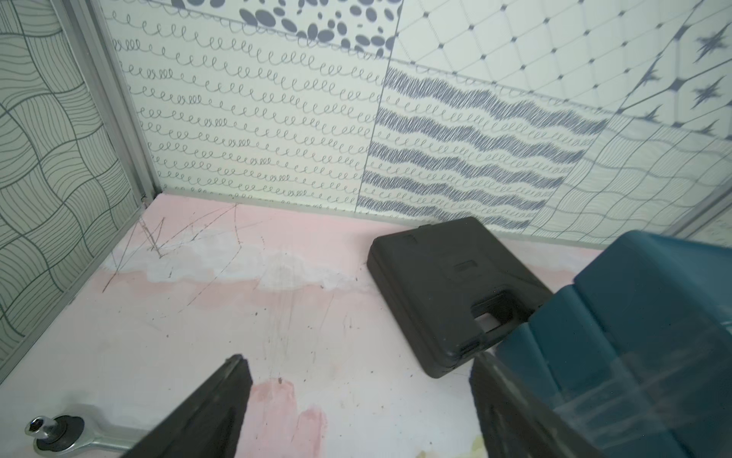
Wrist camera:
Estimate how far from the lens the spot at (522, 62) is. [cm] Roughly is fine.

Estimated at 37 cm.

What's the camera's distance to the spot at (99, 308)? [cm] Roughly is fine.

It's about 32 cm away.

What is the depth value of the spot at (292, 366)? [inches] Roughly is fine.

It's 12 in away.

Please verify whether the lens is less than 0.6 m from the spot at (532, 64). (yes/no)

Yes.

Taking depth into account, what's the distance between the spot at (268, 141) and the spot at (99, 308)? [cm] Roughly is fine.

The distance is about 30 cm.

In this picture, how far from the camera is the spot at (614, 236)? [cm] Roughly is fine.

The spot at (614, 236) sits about 60 cm away.

